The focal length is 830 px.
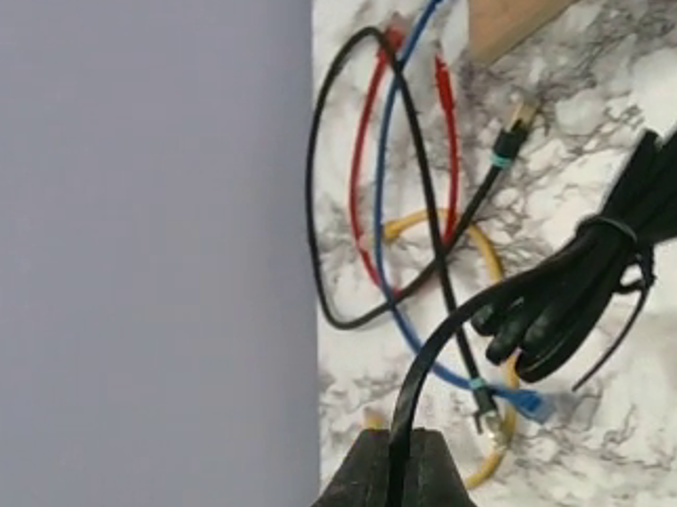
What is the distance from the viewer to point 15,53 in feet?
2.476

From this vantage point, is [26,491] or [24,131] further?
[24,131]

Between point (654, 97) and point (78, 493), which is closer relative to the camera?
point (654, 97)

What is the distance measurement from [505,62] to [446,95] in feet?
0.148

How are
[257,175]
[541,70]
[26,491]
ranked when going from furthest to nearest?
[257,175] > [26,491] > [541,70]

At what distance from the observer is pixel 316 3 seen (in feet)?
2.579

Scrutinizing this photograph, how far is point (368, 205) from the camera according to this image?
25.90 inches

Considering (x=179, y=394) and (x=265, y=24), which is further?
(x=265, y=24)

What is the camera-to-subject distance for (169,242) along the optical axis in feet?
2.535

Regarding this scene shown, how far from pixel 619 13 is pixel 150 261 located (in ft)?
1.619

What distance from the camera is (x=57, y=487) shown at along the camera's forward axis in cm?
70.8

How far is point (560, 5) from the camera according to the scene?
1.406 feet

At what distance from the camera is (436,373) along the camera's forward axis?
53.8 cm

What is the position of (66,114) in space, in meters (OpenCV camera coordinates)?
(-0.232, -0.117, 0.761)

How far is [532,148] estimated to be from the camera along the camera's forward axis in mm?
455

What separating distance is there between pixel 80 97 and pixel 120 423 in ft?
0.939

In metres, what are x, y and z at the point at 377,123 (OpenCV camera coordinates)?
(0.031, -0.099, 0.649)

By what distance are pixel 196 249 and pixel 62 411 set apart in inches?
7.20

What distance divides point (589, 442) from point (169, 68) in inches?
21.85

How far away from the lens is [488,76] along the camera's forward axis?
50.2 centimetres

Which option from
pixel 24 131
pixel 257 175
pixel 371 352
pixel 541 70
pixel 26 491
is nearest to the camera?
pixel 541 70

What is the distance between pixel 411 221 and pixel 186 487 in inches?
13.30

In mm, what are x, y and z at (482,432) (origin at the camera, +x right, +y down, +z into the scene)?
(83, 102, 461)
